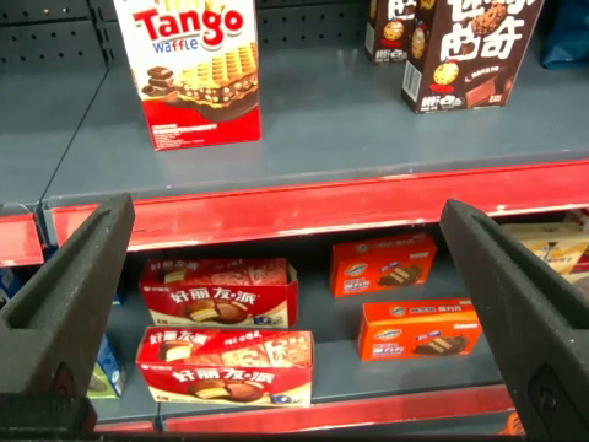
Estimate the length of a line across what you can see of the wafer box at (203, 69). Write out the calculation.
Physical span ≈ 9.7 cm
Edges: (133, 75), (258, 66)
Span in pixels = √((258 - 133)² + (75 - 66)²) = 125 px
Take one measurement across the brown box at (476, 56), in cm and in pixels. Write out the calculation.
Physical span ≈ 9.9 cm
Edges: (409, 56), (523, 56)
Span in pixels = 523 - 409 = 114 px
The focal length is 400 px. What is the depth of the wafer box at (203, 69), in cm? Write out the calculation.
Depth = focal length × physical span / span in pixels = 400 × 9.7 / 125 = 31.0 cm
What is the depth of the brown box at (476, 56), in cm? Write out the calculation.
Depth = focal length × physical span / span in pixels = 400 × 9.9 / 114 = 34.7 cm
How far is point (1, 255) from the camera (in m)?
0.318
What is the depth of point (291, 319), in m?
0.677
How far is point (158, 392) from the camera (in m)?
0.579
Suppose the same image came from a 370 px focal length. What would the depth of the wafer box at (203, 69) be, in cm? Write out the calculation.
Depth = focal length × physical span / span in pixels = 370 × 9.7 / 125 = 28.7 cm
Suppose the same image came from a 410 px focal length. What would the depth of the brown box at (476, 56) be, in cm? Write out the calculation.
Depth = focal length × physical span / span in pixels = 410 × 9.9 / 114 = 35.6 cm
